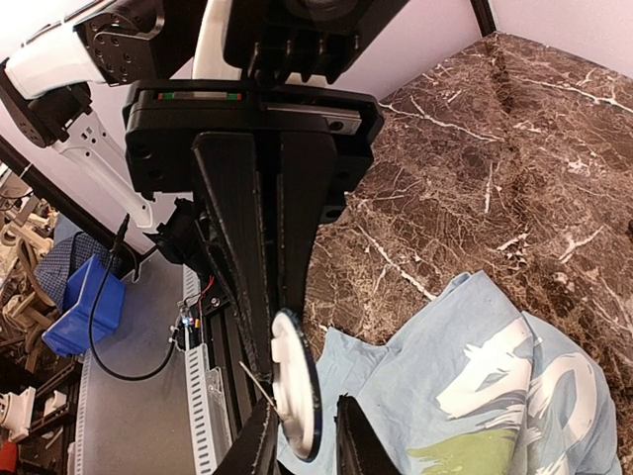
the garment at (476, 376) / point (227, 412) distance = 11.9in
farthest of the brooch at (291, 376) and the garment at (476, 376) = the garment
point (227, 412) depth from viewpoint = 15.2in
